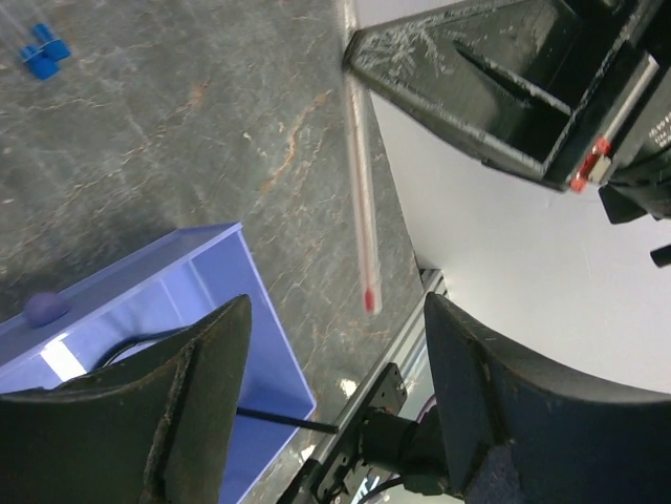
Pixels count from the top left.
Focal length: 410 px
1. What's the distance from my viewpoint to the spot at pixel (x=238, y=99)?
roughly 36.8cm
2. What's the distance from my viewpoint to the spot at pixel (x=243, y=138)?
roughly 37.2cm
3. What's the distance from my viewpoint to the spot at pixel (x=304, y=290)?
roughly 43.6cm
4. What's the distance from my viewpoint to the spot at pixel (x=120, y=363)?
roughly 8.8cm
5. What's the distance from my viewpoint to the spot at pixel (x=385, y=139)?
roughly 61.4cm
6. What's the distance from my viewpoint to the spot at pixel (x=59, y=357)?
roughly 25.0cm
